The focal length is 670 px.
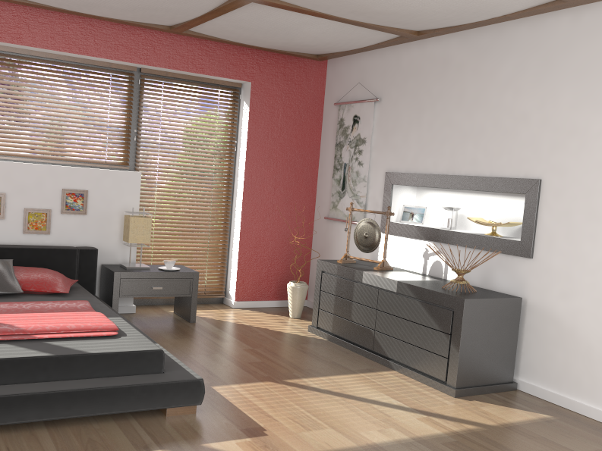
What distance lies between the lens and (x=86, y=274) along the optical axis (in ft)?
17.4

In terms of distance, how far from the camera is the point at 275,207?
6431 millimetres

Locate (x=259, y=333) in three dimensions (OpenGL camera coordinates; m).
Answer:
(-0.33, -0.86, -5.34)

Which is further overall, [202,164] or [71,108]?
[202,164]

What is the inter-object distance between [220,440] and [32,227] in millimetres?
2914

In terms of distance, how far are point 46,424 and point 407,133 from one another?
3544 mm

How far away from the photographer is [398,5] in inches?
158

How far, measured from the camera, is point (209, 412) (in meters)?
3.47

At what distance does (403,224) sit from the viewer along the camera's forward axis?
5.45 m

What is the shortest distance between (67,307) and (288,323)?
2.19 metres

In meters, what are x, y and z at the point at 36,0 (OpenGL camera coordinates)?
(-1.89, 1.61, -4.81)

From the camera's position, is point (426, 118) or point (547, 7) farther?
point (426, 118)

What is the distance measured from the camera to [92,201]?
17.9 ft

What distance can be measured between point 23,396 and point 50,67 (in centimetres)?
330

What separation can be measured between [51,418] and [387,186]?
11.2ft

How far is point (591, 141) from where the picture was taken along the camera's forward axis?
4.01 meters

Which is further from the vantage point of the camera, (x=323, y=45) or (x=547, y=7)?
(x=323, y=45)

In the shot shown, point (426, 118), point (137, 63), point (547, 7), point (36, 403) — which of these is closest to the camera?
point (36, 403)

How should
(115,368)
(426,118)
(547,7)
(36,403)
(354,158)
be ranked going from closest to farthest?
(36,403) < (115,368) < (547,7) < (426,118) < (354,158)

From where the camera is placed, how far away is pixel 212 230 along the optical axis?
20.8 feet

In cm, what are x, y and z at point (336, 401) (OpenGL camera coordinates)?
(20, -101, -383)

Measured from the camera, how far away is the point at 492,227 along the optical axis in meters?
4.80

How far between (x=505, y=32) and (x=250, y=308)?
3.30 meters
